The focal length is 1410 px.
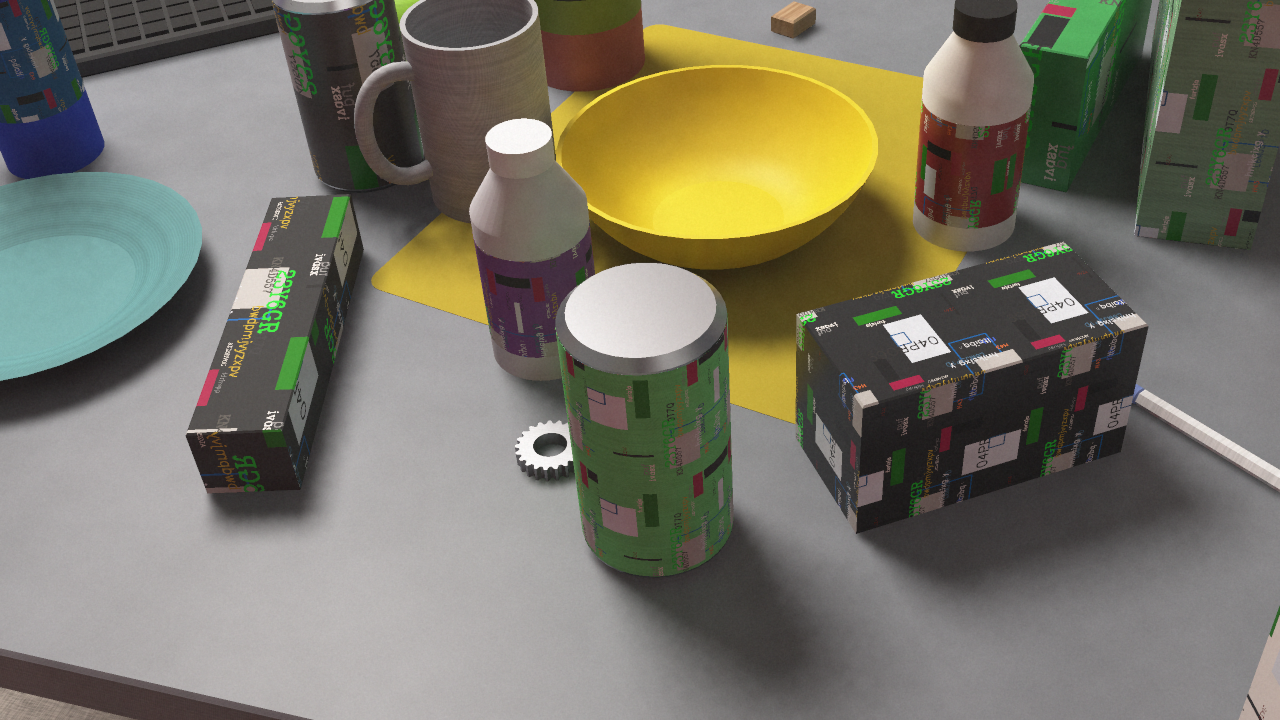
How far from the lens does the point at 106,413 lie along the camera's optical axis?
69.7 centimetres

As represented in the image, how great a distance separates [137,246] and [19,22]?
0.487 feet

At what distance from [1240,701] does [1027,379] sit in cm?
14.6

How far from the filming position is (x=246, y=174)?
2.811 feet

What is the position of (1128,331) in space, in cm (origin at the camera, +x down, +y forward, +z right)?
(-1.2, 58.2, 20.2)

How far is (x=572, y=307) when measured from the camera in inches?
21.28

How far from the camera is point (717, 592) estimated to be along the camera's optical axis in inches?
23.09

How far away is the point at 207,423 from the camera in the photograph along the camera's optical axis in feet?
2.064

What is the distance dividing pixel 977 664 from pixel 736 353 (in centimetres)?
21.1

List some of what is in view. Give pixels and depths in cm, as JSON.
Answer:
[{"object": "bowl", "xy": [718, 163], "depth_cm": 81.8}, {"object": "block", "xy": [793, 19], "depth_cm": 93.4}]

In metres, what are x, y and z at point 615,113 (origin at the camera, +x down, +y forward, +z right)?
(-0.140, 0.803, -0.014)

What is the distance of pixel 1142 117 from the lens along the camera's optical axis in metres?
0.841

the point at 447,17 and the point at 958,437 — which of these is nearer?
the point at 958,437

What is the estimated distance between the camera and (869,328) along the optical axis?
59.3 centimetres

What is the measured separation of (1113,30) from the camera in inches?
30.60

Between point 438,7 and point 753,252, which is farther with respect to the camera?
point 438,7

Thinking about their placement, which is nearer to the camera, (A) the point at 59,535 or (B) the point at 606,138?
(A) the point at 59,535

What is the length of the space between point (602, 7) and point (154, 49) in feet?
1.069
